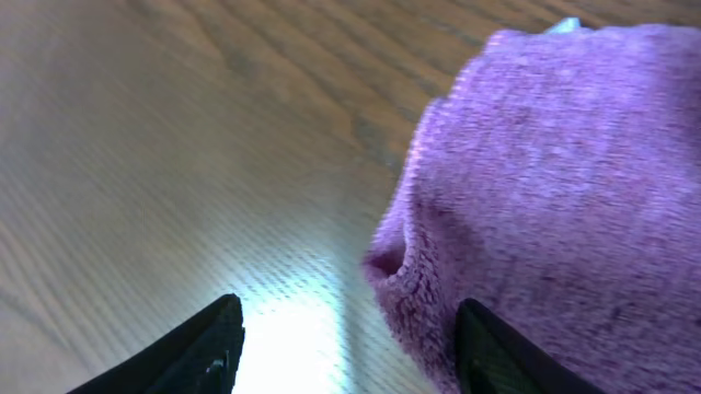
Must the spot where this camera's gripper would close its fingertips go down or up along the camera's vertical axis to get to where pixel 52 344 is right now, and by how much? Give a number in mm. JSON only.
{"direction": "down", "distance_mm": 51}

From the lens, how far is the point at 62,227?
0.210 metres

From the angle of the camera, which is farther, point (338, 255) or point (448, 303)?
point (338, 255)

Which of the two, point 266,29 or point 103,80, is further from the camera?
point 103,80

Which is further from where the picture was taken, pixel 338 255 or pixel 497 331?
pixel 338 255

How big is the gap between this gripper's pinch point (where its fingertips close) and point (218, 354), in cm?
3.4

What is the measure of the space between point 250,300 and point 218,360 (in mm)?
98

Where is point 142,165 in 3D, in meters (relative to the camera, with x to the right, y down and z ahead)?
(-0.113, -0.016, 0.195)

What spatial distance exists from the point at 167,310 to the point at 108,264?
48 mm

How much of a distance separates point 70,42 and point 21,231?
123mm

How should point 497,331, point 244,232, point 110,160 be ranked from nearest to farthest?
point 497,331 < point 244,232 < point 110,160

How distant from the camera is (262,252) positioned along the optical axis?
0.168m

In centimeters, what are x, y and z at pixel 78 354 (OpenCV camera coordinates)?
(-15.1, 8.9, 19.7)

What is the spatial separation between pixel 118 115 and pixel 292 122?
11.3cm

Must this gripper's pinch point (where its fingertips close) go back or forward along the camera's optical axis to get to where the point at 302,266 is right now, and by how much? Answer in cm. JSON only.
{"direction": "forward", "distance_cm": 6.7}

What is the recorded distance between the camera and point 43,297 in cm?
21.0

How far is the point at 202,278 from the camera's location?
17.7cm

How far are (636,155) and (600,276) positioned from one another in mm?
34

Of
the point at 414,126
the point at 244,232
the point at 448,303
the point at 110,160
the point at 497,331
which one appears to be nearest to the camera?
the point at 497,331

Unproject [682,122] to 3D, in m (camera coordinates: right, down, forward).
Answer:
(0.087, -0.019, 0.091)

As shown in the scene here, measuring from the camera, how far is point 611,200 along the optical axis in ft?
0.311

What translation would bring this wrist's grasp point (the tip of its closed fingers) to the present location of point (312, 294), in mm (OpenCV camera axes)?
(-15, 10, 64)

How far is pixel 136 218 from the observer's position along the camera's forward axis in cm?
19.3

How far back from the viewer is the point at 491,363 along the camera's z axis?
67 mm

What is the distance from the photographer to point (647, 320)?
93 mm

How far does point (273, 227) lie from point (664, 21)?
6.86 inches

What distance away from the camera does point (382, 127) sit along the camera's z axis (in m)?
0.156
